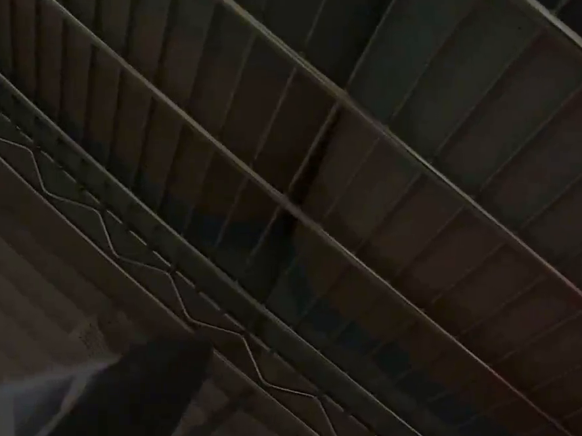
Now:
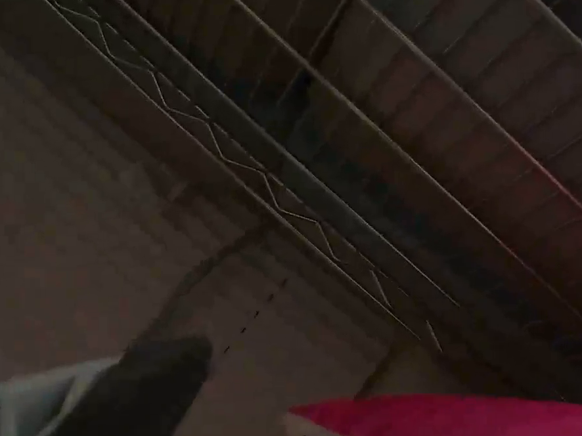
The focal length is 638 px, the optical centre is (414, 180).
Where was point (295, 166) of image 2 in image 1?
[281, 326]
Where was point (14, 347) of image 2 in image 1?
out of view
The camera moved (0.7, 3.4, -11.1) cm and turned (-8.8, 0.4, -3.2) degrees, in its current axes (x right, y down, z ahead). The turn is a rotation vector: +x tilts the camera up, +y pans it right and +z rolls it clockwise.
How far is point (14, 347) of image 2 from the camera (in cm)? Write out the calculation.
In image 1: out of view, so can't triangulate
Depth ~ 49.4 cm
